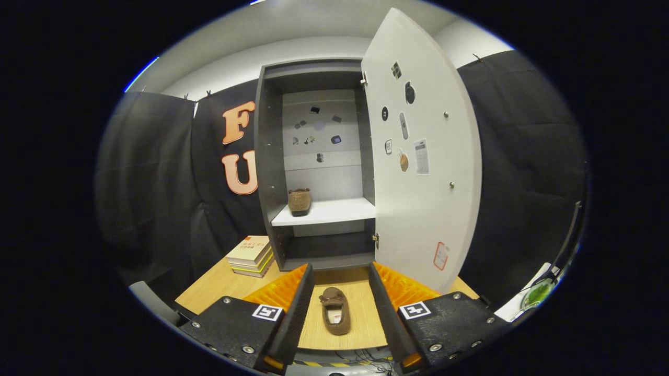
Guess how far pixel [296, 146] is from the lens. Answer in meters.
0.717 m, roughly.
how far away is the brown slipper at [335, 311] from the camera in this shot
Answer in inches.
15.3 in or so.
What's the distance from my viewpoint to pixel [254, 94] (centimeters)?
It's 83.3 cm away.
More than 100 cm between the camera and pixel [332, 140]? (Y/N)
N
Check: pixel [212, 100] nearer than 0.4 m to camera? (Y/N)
N
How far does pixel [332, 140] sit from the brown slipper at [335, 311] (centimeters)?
75.1 cm
